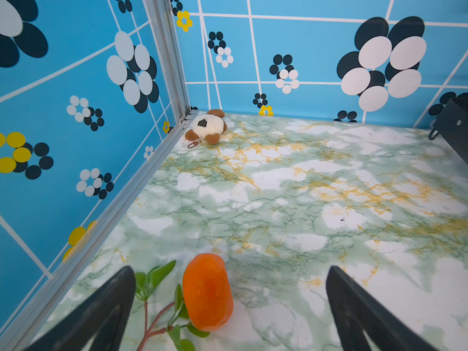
**Question:** is the orange fruit @ [206, 291] on the gripper's right side
Write 1 for yes and 0 for no.
**Answer:** 0

**Question:** Measured only along the gripper's pointing direction, how far away from the fingertips is the orange fruit @ [206, 291]?
**Answer:** 4.9cm or so.

